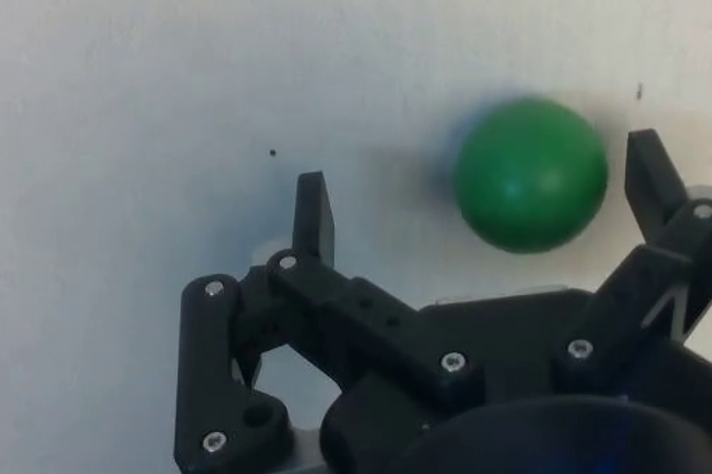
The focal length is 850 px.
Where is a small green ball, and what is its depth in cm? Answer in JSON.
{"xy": [529, 174], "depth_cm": 23.0}
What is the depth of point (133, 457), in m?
0.380
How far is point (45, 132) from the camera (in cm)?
27.3
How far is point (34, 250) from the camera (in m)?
0.305
